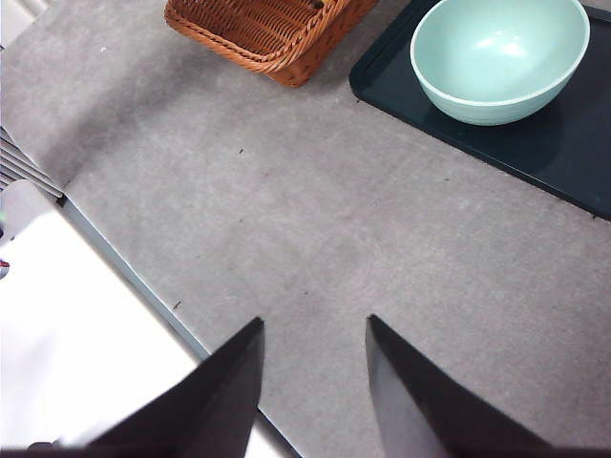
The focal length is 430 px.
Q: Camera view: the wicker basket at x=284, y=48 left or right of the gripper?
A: Going by the photo, left.
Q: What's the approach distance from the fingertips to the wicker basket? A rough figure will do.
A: Still 0.30 meters.
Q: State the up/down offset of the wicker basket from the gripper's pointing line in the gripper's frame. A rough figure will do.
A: Nudge it 0.08 meters up.
